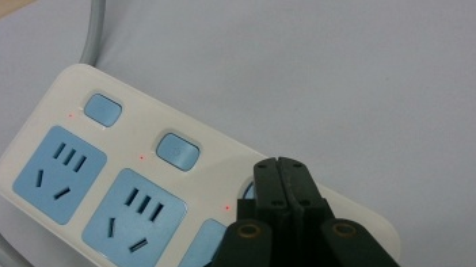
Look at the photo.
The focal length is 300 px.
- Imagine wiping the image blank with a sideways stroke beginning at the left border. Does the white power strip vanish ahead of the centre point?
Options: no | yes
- yes
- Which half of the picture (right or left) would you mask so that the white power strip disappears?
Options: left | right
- left
